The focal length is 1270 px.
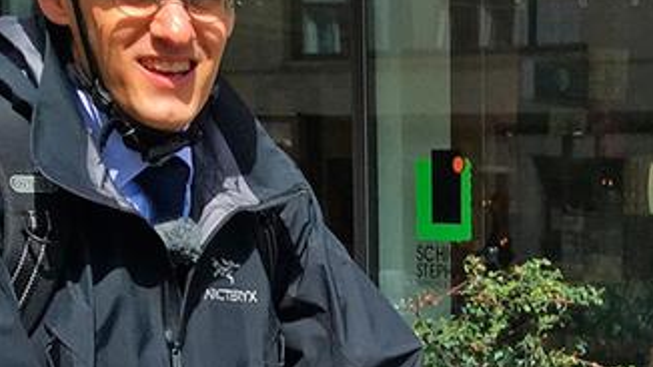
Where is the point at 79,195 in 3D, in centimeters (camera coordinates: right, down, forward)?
(-30, 1, 156)

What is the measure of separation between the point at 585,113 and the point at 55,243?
6.21 m

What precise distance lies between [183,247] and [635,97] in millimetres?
5968

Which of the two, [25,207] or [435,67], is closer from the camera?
[25,207]

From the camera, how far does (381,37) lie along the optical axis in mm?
8100

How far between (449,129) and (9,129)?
651 centimetres

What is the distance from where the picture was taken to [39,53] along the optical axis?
68.4 inches

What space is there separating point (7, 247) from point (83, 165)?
145mm

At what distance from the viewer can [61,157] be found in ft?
5.19

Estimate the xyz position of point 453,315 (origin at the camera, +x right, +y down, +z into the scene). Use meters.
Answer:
(0.52, 0.54, 5.20)

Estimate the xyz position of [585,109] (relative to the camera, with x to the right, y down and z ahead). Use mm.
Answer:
(1518, -433, 7479)

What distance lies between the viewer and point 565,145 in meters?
7.52

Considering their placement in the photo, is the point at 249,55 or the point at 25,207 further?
the point at 249,55

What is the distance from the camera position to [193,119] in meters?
1.79

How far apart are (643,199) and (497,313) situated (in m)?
2.81

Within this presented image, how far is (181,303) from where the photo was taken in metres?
1.67

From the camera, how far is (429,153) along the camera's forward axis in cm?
805

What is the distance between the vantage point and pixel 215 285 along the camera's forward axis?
5.63 feet

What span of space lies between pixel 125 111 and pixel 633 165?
591cm

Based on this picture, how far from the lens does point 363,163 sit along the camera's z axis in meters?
8.01

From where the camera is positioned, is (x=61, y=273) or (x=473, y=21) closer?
(x=61, y=273)
